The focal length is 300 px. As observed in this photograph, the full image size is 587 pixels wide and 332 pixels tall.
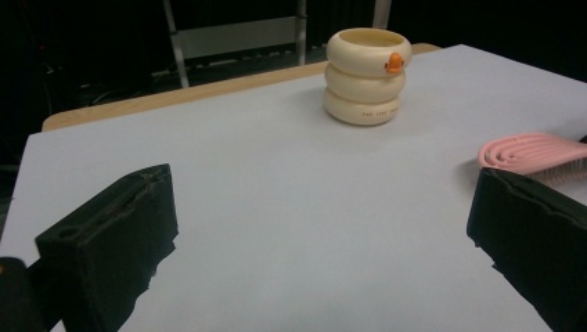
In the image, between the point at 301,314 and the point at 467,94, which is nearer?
the point at 301,314

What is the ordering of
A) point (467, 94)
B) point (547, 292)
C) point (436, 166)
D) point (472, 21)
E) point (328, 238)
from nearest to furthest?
point (547, 292) → point (328, 238) → point (436, 166) → point (467, 94) → point (472, 21)

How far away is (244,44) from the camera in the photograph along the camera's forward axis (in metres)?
1.77

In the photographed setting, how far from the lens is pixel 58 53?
5.033 feet

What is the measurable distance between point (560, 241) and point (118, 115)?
1.640 feet

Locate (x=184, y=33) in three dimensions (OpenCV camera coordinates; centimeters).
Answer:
(-58.0, -70.9, 159.3)

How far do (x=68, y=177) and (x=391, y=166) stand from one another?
0.34 meters

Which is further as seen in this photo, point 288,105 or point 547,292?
point 288,105

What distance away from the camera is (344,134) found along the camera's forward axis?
375mm

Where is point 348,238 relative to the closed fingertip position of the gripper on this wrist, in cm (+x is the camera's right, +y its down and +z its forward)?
(3.6, 5.2, 13.7)

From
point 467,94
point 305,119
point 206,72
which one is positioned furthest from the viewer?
point 206,72

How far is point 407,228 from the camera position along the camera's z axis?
259mm

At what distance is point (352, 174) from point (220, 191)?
0.14 metres

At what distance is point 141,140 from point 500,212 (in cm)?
37.2

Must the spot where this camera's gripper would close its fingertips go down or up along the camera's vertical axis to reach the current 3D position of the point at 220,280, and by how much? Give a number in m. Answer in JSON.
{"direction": "down", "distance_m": 0.076}

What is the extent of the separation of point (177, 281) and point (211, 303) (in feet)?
0.10

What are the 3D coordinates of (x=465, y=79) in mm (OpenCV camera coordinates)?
(296, -150, 513)

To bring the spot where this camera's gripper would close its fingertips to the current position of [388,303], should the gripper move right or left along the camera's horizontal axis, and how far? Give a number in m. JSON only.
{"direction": "right", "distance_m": 0.056}

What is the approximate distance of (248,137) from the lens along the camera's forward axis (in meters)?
0.37

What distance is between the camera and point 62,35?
1.49 m

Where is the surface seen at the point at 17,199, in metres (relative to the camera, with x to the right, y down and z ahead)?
(-0.261, 0.031, 0.282)

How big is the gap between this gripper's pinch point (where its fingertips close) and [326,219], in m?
0.16

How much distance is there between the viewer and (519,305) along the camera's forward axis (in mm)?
208

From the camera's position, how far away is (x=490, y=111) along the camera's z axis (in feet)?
1.40

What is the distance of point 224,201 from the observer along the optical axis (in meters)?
0.28

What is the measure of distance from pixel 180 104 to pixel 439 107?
14.75 inches

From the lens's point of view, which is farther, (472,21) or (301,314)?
(472,21)
